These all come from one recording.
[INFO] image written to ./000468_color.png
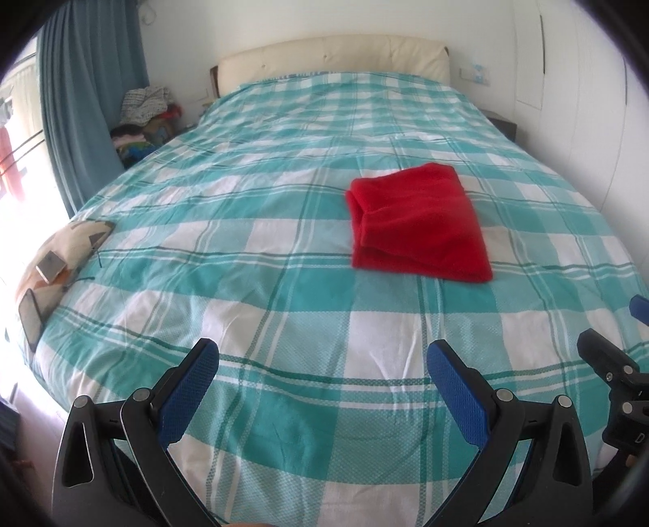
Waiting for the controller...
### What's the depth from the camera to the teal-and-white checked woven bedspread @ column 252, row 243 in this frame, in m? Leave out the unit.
0.37

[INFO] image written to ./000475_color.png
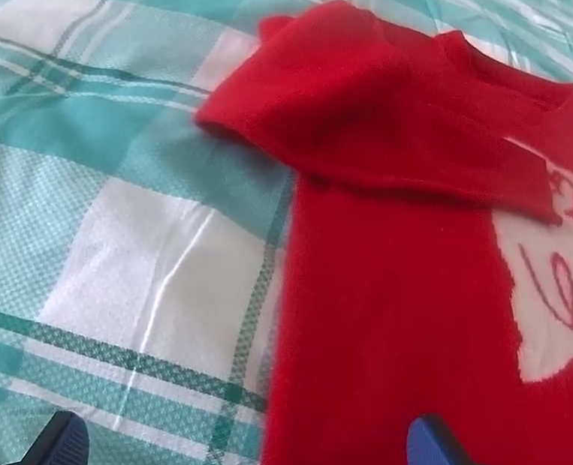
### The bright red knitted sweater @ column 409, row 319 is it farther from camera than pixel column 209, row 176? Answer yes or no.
No.

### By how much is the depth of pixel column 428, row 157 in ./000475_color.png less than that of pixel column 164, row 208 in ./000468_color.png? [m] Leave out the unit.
0.24

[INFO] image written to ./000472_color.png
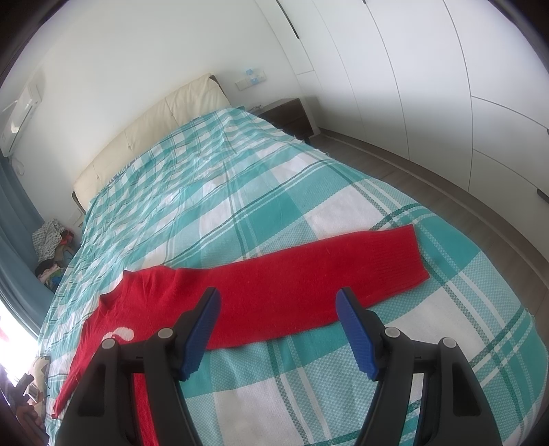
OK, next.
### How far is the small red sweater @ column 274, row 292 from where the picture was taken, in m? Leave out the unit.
0.22

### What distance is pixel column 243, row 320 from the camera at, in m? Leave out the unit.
0.21

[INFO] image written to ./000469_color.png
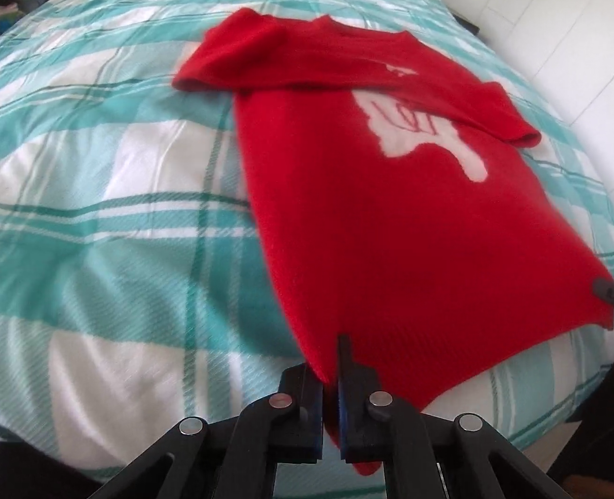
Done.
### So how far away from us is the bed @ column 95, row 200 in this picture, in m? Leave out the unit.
0.16

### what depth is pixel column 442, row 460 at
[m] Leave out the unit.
0.06

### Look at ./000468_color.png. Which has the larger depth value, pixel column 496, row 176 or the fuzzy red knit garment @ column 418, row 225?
pixel column 496, row 176

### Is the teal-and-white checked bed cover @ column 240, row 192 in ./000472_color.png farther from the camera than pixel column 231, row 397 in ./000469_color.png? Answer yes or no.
Yes.

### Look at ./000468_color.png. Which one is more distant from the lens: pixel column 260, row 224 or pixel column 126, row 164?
pixel column 126, row 164

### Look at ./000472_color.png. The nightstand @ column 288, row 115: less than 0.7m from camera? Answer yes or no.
No.

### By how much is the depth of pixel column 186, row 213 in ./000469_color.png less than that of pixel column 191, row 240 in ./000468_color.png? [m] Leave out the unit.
0.23

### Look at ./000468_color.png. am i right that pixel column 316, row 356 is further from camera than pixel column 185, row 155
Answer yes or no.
No.

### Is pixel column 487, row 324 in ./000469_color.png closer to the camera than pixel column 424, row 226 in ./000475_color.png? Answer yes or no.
Yes.

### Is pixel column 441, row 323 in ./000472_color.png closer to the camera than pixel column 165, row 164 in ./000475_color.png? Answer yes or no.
Yes.

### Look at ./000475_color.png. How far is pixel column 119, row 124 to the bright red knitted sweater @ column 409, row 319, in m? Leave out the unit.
0.17

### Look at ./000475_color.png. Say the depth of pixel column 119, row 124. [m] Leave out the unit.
0.22

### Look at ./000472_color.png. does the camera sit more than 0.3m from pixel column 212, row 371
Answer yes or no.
No.

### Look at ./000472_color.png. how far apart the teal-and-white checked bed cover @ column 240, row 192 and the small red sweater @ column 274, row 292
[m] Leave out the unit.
0.23

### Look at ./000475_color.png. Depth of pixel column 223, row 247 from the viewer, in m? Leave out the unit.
0.19

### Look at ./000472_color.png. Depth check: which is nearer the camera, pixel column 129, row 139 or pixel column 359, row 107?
pixel column 359, row 107

